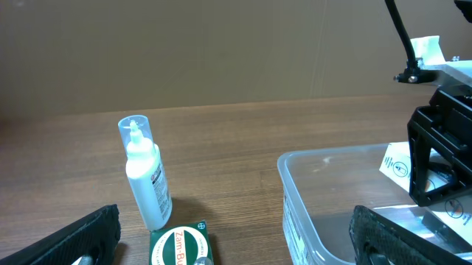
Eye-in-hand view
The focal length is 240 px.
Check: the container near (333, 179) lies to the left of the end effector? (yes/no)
no
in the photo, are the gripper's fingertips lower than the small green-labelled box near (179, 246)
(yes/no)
no
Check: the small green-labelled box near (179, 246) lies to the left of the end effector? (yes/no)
yes
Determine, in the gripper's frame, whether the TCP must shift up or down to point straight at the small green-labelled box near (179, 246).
down
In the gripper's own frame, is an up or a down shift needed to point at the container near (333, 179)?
down
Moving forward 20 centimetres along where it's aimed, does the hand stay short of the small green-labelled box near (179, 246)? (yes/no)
no
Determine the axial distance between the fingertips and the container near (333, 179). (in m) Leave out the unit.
0.172
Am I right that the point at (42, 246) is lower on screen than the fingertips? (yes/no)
yes
